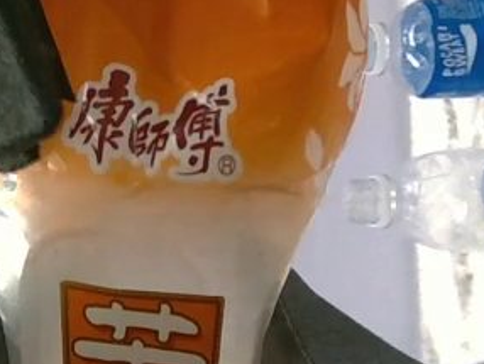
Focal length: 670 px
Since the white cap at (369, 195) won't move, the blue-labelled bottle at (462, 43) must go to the left in the image to meet it.
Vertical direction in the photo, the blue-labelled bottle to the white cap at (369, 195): down.
